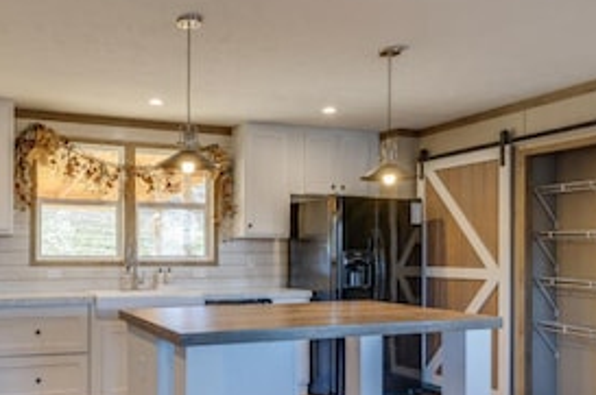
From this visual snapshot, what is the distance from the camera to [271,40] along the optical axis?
3440 mm

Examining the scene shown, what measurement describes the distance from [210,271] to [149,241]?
612 mm

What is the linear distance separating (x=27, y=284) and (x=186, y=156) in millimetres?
2275

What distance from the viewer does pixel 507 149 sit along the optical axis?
5013mm

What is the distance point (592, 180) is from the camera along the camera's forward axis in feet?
16.5

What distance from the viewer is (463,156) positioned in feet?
17.7

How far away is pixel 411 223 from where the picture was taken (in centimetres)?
562

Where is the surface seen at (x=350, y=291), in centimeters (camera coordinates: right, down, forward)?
(39, 78, 513)

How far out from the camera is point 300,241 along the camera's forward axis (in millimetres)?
5487

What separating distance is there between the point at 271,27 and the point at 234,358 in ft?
5.45

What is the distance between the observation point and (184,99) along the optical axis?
4546 mm

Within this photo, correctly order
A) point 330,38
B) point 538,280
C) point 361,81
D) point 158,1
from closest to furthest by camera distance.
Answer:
point 158,1 → point 330,38 → point 361,81 → point 538,280

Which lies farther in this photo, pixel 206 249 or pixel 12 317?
pixel 206 249

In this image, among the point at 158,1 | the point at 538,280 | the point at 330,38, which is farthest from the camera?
the point at 538,280

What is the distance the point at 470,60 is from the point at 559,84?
0.95 meters

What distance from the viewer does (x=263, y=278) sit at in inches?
222

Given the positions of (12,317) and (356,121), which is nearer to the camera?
(12,317)

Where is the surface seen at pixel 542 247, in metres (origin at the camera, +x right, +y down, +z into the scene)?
(1.83, 0.41, 5.13)

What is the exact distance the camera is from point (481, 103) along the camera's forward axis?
5.04 metres

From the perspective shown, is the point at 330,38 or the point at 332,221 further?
the point at 332,221

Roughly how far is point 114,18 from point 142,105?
5.45 ft

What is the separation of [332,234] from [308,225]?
34 cm

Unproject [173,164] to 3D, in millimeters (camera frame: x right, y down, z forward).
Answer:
(-654, -162, 3190)
